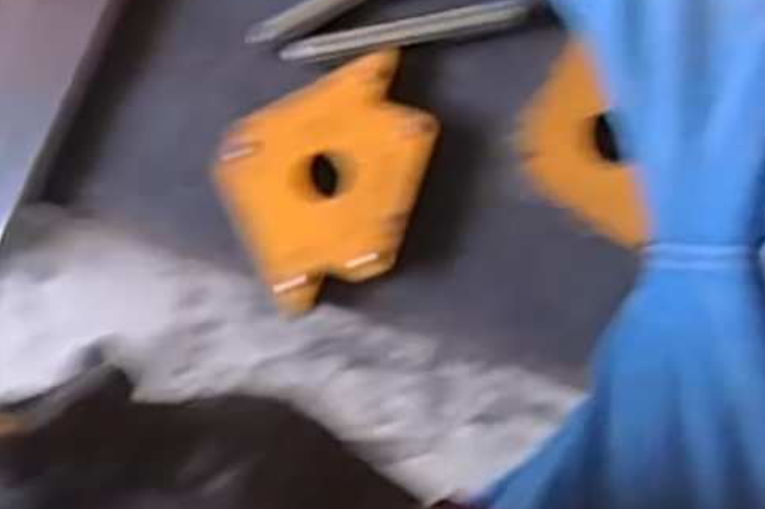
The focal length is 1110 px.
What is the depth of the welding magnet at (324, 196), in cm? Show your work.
Opposite edges: (234, 227), (438, 124)
True size ≈ 12.4 cm
Apparent size = √((438 - 234)² + (227 - 124)²) = 229 px
Distance = focal length × true size / apparent size = 1110 × 12.4 / 229 = 60.1 cm
